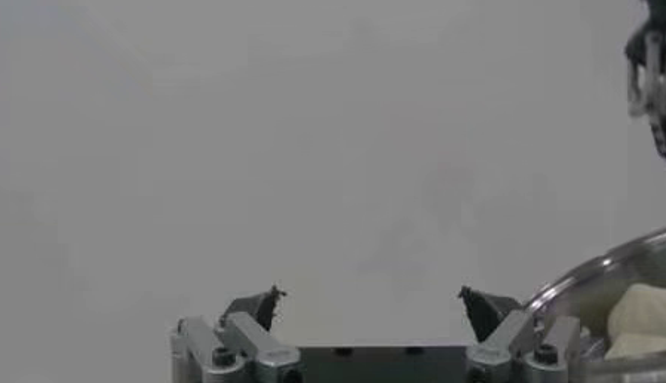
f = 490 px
Operator: Now find how far the point at (202,230) is from the point at (95,379). (in cm)
Robot: about 23.8 centimeters
Operator: At what distance from the camera does the point at (146,104) appear (cm)?
Robot: about 66.7 centimeters
Operator: Any idea how far the point at (88,238) is from the point at (264,23) (cm)?
Robot: about 37.6 centimeters
Operator: The point at (264,23) is how far from the camera (cm)?
Robot: about 67.8 centimeters
Operator: Depth reading at the point at (324,134) (cm)?
Robot: about 67.0 centimeters
